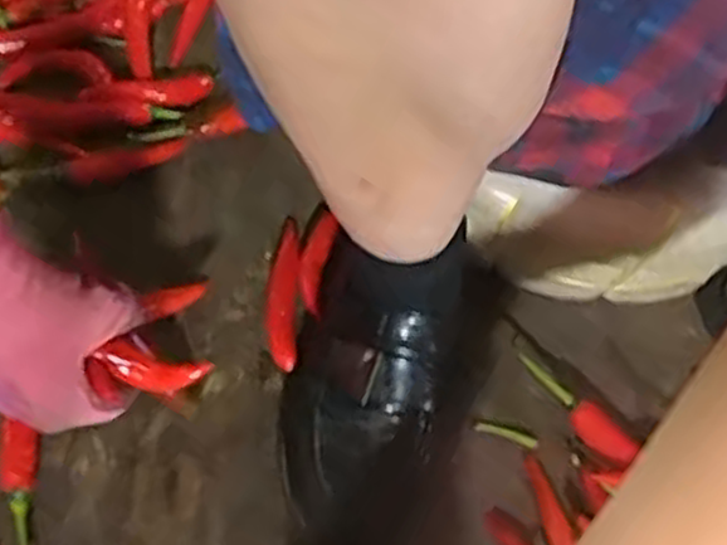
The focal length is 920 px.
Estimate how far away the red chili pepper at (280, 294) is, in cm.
59.0
